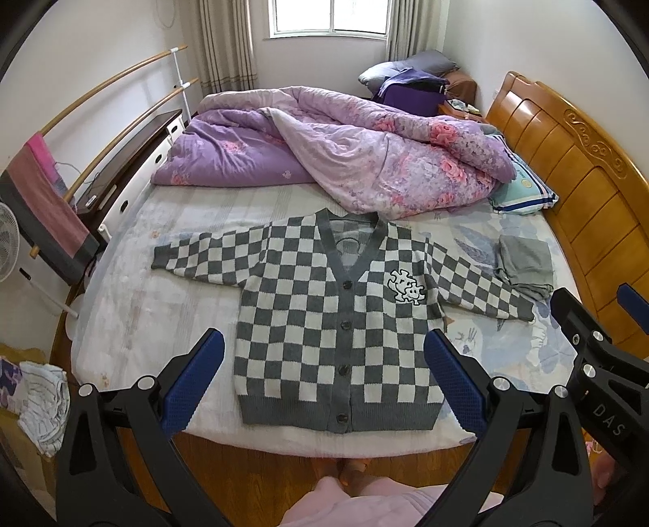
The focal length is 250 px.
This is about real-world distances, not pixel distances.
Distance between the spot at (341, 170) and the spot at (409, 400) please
777 millimetres
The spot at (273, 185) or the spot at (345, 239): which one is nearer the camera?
The spot at (345, 239)
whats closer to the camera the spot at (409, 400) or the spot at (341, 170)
The spot at (409, 400)
